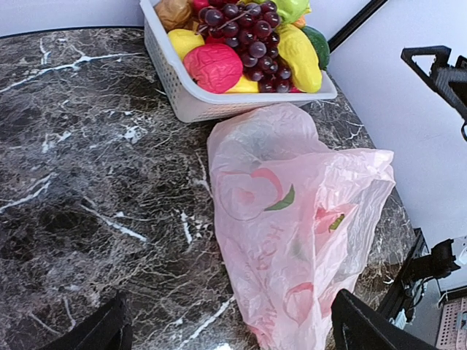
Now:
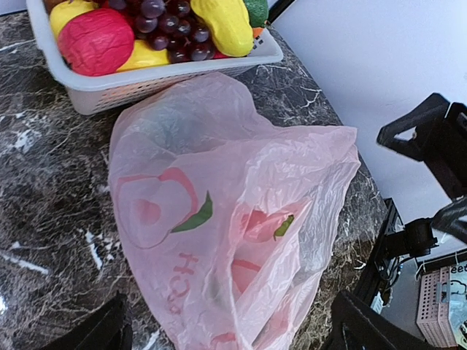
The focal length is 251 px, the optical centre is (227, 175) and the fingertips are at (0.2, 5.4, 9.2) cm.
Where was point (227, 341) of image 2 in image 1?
[300, 291]
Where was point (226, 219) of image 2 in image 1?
[305, 203]
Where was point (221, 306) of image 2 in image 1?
[302, 259]
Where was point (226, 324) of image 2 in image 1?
[303, 275]
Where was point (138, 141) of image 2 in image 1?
[234, 146]
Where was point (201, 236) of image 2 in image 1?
[286, 215]
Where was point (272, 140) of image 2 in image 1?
[338, 152]
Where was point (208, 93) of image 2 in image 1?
[283, 118]
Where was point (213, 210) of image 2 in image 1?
[295, 198]
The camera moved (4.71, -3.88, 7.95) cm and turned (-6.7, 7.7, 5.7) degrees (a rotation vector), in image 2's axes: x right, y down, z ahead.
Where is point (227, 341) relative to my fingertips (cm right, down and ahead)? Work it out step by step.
Same point in image 1: (300, 291)
Lens distortion: too large to triangulate
Depth ≈ 14.8 cm
Right of the camera ≈ 0.0 cm
Down from the camera ≈ 11.5 cm
From the fingertips = (right, down, depth) - fingertips = (0.0, 11.5, 14.8) - (0.2, 5.4, 9.2) = (-0.2, 6.1, 5.6) cm
Would the fingertips close on that exact spot? no
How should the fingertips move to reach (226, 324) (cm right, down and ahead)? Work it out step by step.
Same point in image 1: (303, 275)
Lens distortion: too large to triangulate
Depth ≈ 14.5 cm
Right of the camera ≈ 0.0 cm
Down from the camera ≈ 9.7 cm
From the fingertips = (right, down, depth) - fingertips = (0.0, 9.7, 14.5) - (0.2, 5.4, 9.2) = (-0.2, 4.3, 5.3) cm
Would the fingertips close on that exact spot? no
